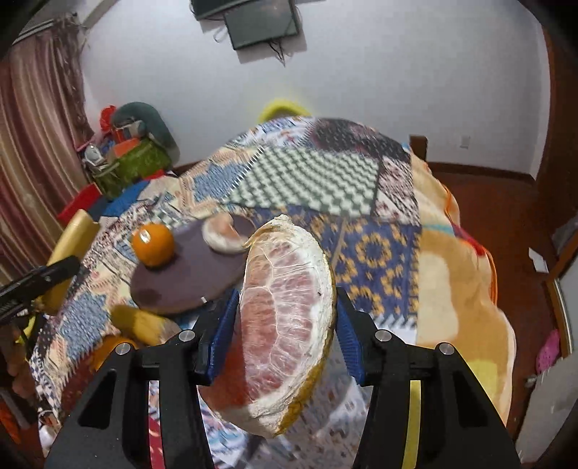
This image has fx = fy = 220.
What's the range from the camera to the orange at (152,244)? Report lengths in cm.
26.5 centimeters, roughly.
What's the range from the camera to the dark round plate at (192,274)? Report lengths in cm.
26.8 centimeters, roughly.
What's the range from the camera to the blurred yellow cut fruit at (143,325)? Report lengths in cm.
18.8 centimeters, roughly.
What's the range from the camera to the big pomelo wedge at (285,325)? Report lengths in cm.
9.3 centimeters, roughly.
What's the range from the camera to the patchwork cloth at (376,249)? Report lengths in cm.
23.9 centimeters, roughly.
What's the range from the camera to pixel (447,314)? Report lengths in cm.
16.8 centimeters, roughly.
